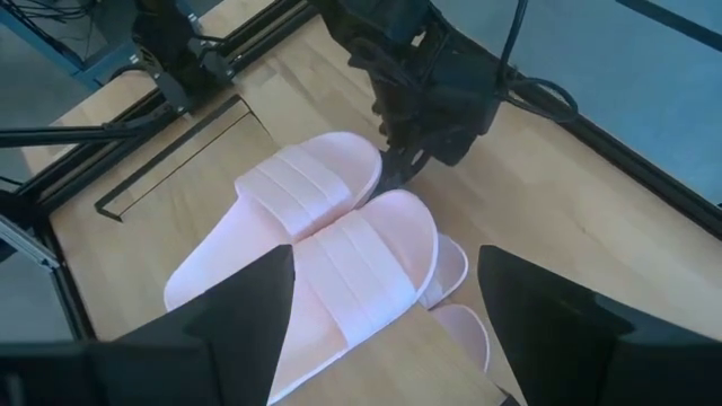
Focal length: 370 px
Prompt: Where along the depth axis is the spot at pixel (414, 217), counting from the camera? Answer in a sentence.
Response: The camera depth at the spot at pixel (414, 217) is 339 mm.

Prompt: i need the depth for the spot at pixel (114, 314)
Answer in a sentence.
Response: The spot at pixel (114, 314) lies at roughly 540 mm from the camera.

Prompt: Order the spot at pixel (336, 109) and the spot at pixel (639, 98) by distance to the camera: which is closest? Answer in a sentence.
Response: In the depth comparison of the spot at pixel (336, 109) and the spot at pixel (639, 98), the closer one is the spot at pixel (336, 109).

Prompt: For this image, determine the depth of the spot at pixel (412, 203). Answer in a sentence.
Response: From the viewpoint of this photo, the spot at pixel (412, 203) is 344 mm away.

